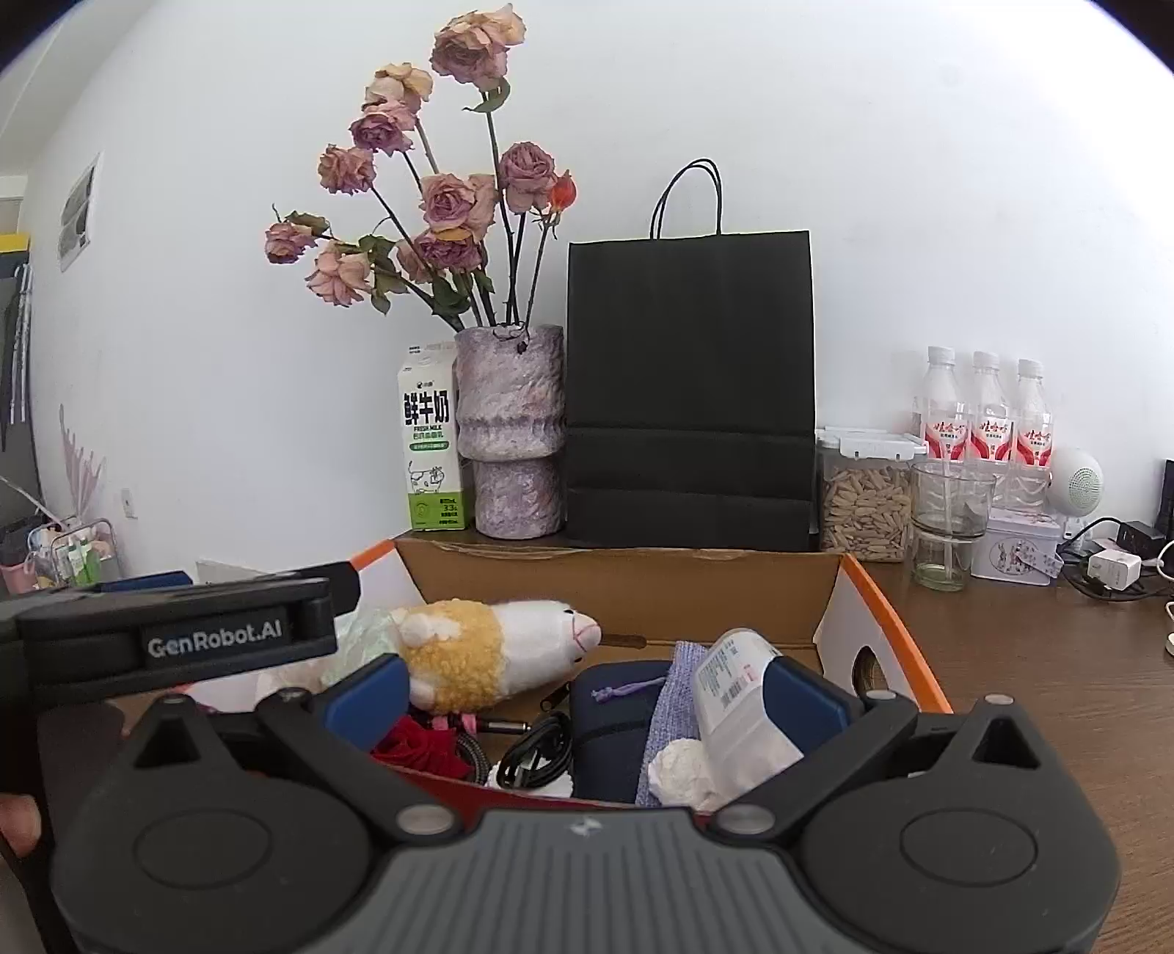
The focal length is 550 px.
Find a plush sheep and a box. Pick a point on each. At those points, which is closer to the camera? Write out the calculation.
Plush sheep: pixel (470, 654), depth ≈ 25.7 cm
Box: pixel (1017, 544), depth ≈ 41.3 cm
Depths: 25.7 < 41.3
Closer to the camera: plush sheep
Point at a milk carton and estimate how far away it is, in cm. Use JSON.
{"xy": [438, 498], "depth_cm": 65.3}
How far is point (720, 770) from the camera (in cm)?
17.2
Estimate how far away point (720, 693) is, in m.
0.196
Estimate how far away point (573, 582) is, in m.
0.370
